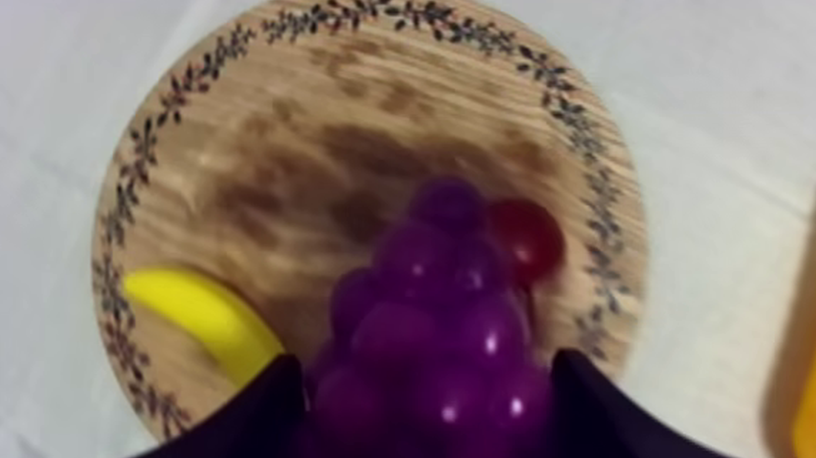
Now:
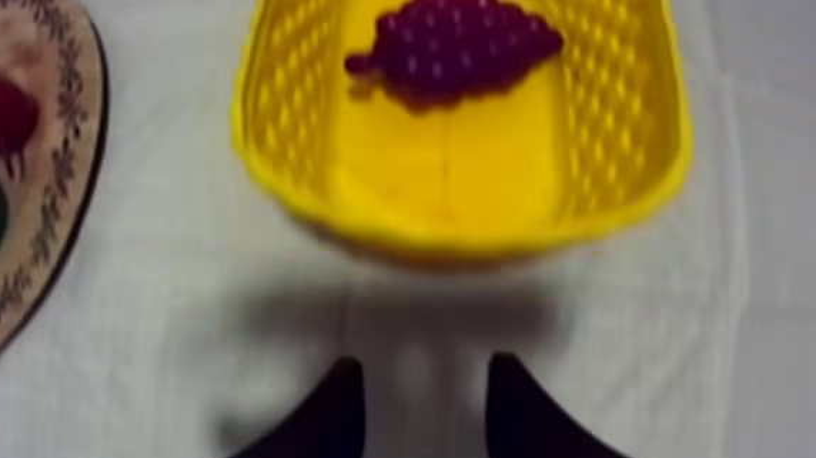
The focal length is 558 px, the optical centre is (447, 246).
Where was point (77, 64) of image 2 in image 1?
[615, 213]
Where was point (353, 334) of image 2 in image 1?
out of view
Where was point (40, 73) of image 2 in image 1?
[556, 195]
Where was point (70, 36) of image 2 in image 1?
[603, 163]
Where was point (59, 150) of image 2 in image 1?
[586, 317]
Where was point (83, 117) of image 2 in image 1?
[623, 291]
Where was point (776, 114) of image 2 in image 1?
out of view
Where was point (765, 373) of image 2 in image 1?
out of view
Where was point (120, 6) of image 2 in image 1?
[648, 137]
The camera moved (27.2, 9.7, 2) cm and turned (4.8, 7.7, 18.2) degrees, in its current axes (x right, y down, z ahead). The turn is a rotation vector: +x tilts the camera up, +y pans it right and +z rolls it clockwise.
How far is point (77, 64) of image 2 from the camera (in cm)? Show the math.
In image 1: (615, 213)
Lens distortion: too large to triangulate
Depth ≈ 27.4 cm
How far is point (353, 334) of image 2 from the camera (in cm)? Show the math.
In image 1: out of view, so can't triangulate
Depth ≈ 27.4 cm
